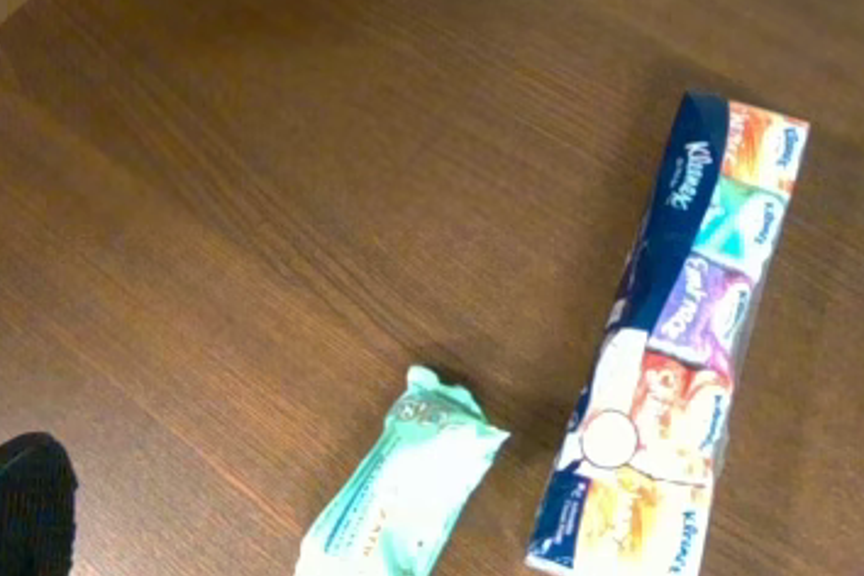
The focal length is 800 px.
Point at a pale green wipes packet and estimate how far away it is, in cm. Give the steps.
Location: (377, 535)
Edge pixels: (352, 477), (450, 528)
Size in pixels = √((450 - 352)² + (528 - 477)²) = 110 px
Real size ≈ 5.4 cm
Depth = focal length · real size / size in pixels = 800 · 5.4 / 110 = 39.3 cm
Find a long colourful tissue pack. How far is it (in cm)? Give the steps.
Location: (621, 533)
Edge pixels: (604, 337), (737, 370)
Size in pixels = √((737 - 604)² + (370 - 337)²) = 137 px
Real size ≈ 6.5 cm
Depth = focal length · real size / size in pixels = 800 · 6.5 / 137 = 38.0 cm
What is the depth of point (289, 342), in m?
0.451
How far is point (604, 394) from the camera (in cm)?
37.6
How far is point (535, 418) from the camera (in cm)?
42.8
